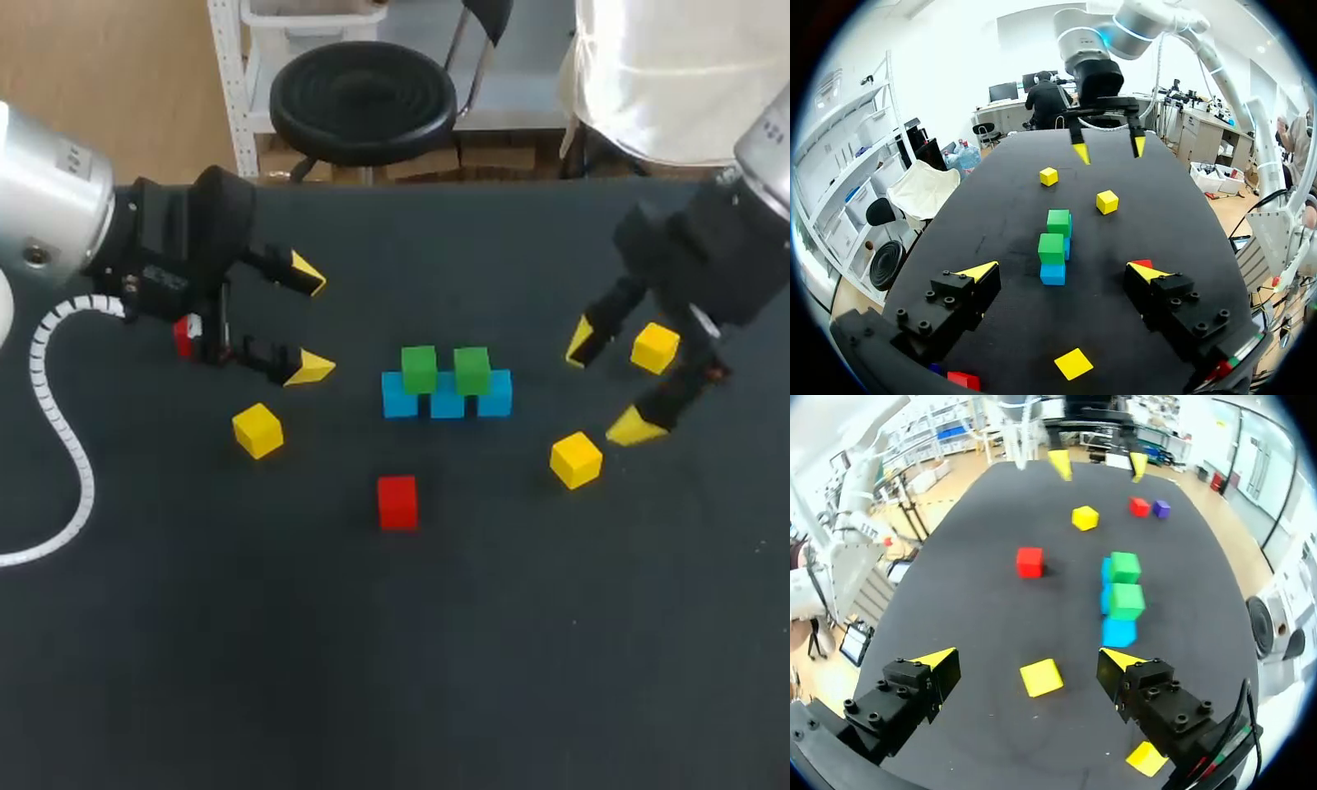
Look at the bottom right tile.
Q: Range to the red cube at (x=1139, y=507)? Measure in mm.
A: 345 mm
Q: Compute the norm of the vector from the red cube at (x=1139, y=507) to the purple cube at (x=1161, y=508). Measure in mm.
A: 65 mm
Q: Which one's further back, point (x=999, y=574) or the purple cube at (x=1161, y=508)?
A: The purple cube at (x=1161, y=508)
